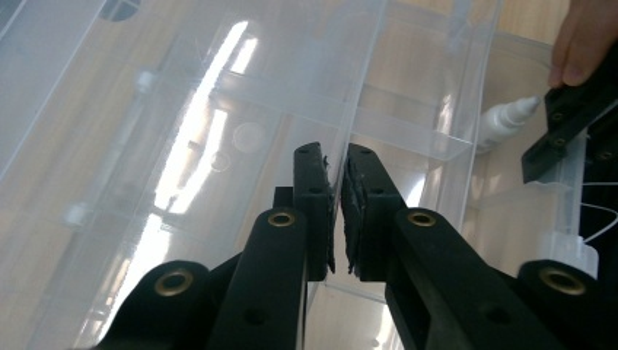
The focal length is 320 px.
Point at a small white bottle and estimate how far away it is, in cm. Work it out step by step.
Pixel: (505, 118)
Endpoints: (478, 136), (539, 96)
Size in the image = √((539 − 478)² + (136 − 96)²) = 73 px
True size ≈ 5.8 cm
Depth = focal length × true size ÷ size in the image = 320 × 5.8 ÷ 73 = 25.4 cm
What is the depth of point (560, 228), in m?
0.199
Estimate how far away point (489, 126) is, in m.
0.270
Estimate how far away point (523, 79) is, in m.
0.328
